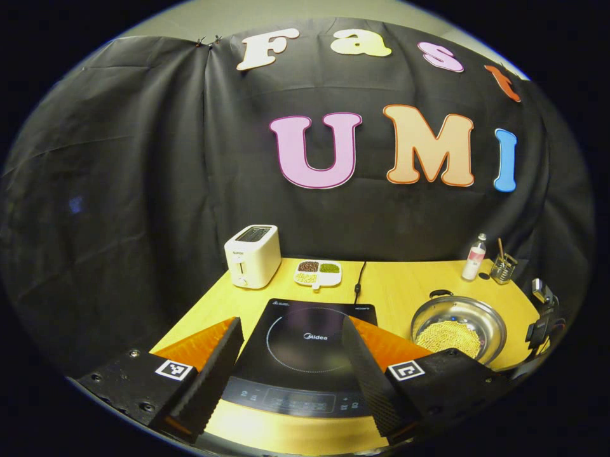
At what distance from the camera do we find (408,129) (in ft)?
1.669

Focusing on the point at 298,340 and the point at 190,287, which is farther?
the point at 190,287

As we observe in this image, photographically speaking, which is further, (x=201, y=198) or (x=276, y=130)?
(x=201, y=198)

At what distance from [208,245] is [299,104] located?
70.2cm

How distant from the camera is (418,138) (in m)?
0.512

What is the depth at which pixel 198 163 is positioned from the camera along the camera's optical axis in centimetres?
67.3

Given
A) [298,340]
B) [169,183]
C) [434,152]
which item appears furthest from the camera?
[169,183]

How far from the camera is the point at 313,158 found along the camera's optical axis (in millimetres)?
636

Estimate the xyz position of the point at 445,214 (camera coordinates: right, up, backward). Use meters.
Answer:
(0.505, 0.061, -0.600)

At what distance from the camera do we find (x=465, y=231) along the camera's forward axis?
606 millimetres

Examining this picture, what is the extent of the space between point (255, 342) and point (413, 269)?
0.588 m

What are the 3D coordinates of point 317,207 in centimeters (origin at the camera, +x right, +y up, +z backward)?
(4.3, 8.4, -70.0)

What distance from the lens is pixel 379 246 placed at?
702mm

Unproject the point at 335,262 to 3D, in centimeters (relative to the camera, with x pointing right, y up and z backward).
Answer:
(11.2, -13.9, -71.8)

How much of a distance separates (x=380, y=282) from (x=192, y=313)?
57.0 cm

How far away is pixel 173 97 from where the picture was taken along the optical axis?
48.8 cm

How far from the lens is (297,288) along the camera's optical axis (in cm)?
59.1

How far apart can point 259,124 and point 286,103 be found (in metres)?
0.129

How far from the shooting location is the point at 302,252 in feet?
2.538

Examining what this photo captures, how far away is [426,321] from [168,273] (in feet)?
2.679

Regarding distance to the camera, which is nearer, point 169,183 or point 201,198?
point 169,183

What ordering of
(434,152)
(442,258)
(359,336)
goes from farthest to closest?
(442,258) → (434,152) → (359,336)

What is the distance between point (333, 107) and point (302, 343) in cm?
73.3
